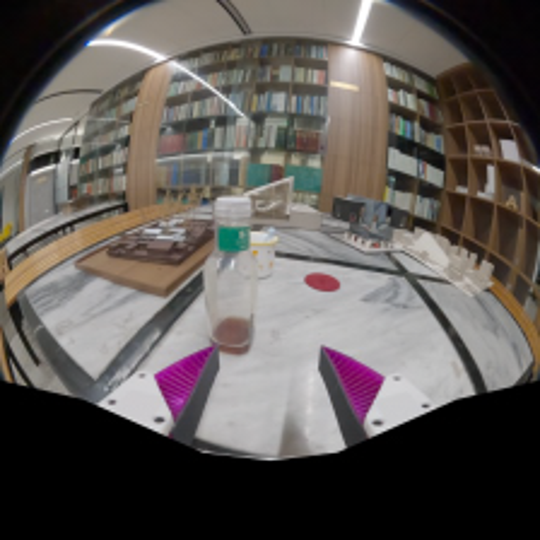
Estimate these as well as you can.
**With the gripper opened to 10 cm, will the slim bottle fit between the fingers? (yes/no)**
Yes.

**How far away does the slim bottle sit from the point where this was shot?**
23.3 cm.

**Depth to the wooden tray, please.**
40.9 cm.

